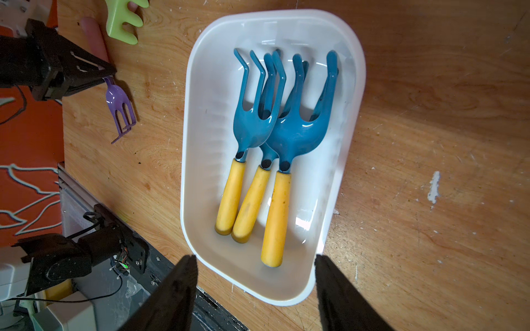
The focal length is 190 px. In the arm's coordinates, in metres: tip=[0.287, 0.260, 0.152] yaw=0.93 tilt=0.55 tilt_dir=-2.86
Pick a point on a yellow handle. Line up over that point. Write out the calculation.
Yellow handle: at (278, 210)
Going straight down, the gripper lands at: (312, 192)
Error right in the image ≈ -0.029 m
Error up in the image ≈ -0.014 m
Image right, in the arm's axes = (cos(yaw), sin(yaw)) = (cos(0.93), sin(0.93)) = (0.598, 0.802)
Image up, in the arm's axes = (-sin(yaw), cos(yaw)) = (-0.802, 0.598)
Move = error right · image right + error up · image up = -0.029 · (0.598, 0.802) + (-0.014) · (-0.802, 0.598) = (-0.006, -0.032) m
Goal = tip + move = (0.287, 0.260) + (-0.006, -0.032) = (0.281, 0.228) m
Length of the move = √((-0.006)² + (-0.032)²) = 0.033 m
Lined up to begin with (within 0.02 m)? 0.033 ≥ 0.02, so no
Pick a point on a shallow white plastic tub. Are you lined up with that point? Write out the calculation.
Shallow white plastic tub: at (308, 32)
Going straight down, the gripper lands at: (312, 192)
Error right in the image ≈ 0.000 m
Error up in the image ≈ 0.139 m
Image right, in the arm's axes = (cos(yaw), sin(yaw)) = (cos(0.93), sin(0.93)) = (0.598, 0.802)
Image up, in the arm's axes = (-sin(yaw), cos(yaw)) = (-0.802, 0.598)
Move = error right · image right + error up · image up = 0.000 · (0.598, 0.802) + 0.139 · (-0.802, 0.598) = (-0.111, 0.083) m
Goal = tip + move = (0.287, 0.260) + (-0.111, 0.083) = (0.176, 0.343) m
Length of the move = √((-0.111)² + 0.083²) = 0.139 m
Lined up (within 0.02 m)? 0.139 ≥ 0.02, so no
